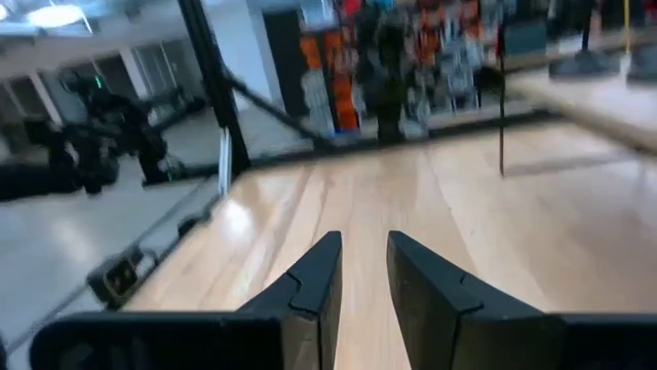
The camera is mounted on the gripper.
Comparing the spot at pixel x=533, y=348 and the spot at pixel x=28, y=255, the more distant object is the spot at pixel x=28, y=255.
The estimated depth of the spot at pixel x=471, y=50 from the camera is 2.2 m.
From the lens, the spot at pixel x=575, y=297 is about 0.3 m away.
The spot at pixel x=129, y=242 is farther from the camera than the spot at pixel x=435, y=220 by 2.2 m.
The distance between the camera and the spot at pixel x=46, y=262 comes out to 2.6 m.
